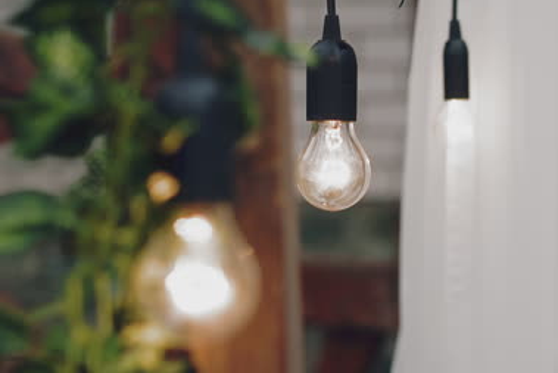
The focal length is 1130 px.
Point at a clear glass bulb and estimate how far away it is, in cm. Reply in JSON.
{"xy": [199, 273], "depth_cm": 61.9}
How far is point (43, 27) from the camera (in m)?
0.588
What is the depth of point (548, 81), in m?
1.181
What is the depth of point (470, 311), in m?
1.204
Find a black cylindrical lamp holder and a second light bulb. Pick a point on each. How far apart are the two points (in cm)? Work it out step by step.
Black cylindrical lamp holder: pixel (332, 77), depth ≈ 88.6 cm
Second light bulb: pixel (333, 167), depth ≈ 96.9 cm
Difference in the image plane ≈ 7.0 cm
Depth difference = 96.9 − 88.6 = 8.3 cm
Distance = √(difference in the image plane² + depth difference²) = √(7.0² + 8.3²) = 10.9 cm
